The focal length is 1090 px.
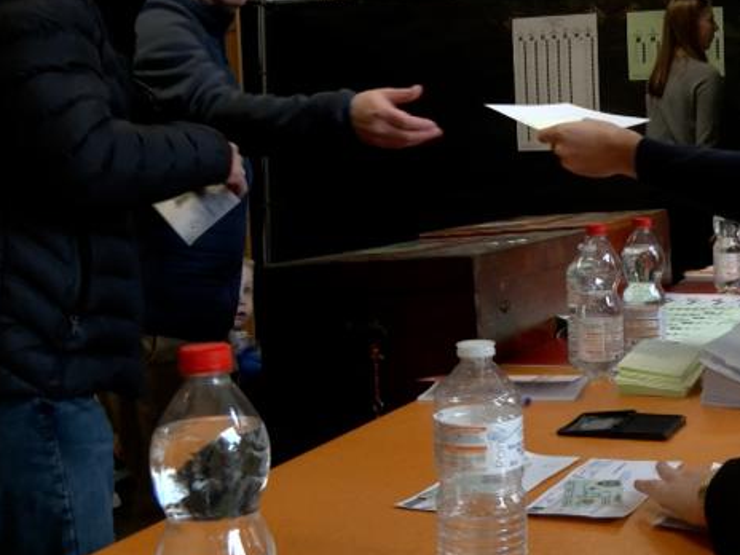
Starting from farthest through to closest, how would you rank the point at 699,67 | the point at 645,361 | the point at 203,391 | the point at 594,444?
the point at 699,67
the point at 645,361
the point at 594,444
the point at 203,391

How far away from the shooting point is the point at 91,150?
4.73ft

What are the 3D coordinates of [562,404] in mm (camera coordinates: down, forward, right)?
(183, 1567, 277)

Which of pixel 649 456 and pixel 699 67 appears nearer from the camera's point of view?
pixel 649 456

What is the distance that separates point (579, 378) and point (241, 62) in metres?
3.12

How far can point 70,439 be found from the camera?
1531 mm

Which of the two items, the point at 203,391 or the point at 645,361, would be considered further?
the point at 645,361

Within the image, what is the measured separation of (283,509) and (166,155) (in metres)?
0.57

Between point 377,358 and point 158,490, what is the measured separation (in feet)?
3.03

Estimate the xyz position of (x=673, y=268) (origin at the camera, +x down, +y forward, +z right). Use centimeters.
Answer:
(-3, 364, 103)

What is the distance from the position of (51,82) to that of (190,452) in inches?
28.2

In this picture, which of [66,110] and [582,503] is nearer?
[582,503]

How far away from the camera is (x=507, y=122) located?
4.03m

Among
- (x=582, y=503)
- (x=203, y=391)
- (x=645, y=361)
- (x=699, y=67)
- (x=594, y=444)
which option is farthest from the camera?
(x=699, y=67)

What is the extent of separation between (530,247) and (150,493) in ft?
5.39

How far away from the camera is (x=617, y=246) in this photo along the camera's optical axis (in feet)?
9.08

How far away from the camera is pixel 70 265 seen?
150 cm

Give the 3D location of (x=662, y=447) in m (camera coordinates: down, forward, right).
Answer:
(0.21, 1.31, 0.35)

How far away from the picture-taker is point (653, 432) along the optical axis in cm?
135

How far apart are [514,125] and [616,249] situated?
1.37 meters

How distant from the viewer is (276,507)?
3.94 feet

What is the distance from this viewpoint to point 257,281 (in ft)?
6.30

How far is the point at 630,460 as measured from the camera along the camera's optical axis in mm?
1269
